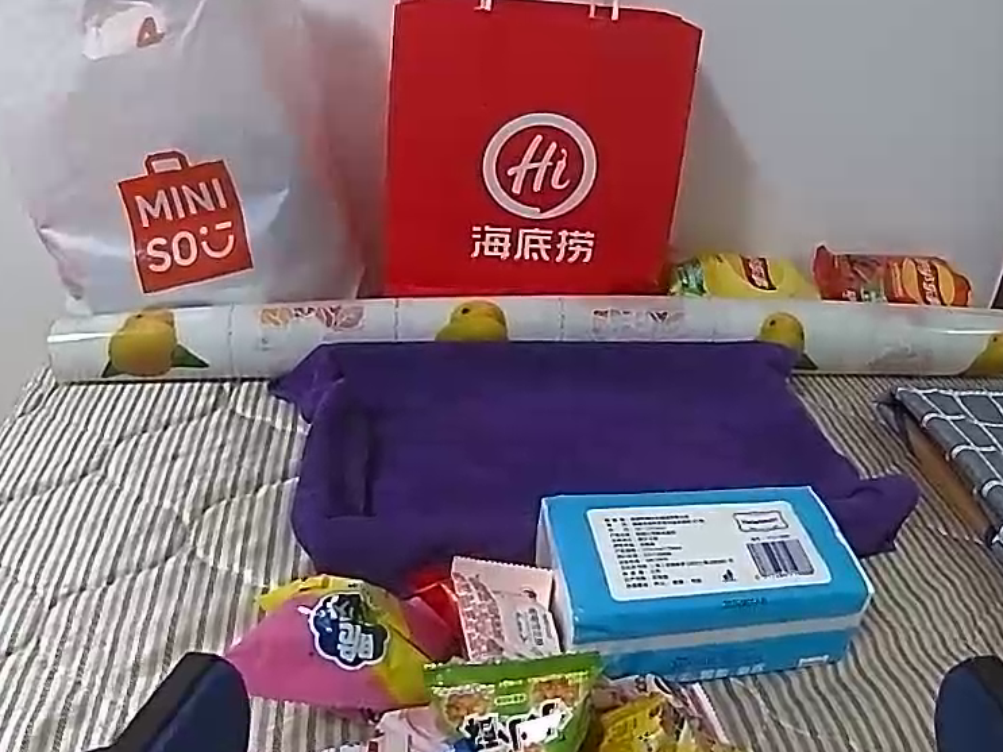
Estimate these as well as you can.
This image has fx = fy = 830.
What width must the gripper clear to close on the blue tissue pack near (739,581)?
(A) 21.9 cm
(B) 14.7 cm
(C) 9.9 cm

C

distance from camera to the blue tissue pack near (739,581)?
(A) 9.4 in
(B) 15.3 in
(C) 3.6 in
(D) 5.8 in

B

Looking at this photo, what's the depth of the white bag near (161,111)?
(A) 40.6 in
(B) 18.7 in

B

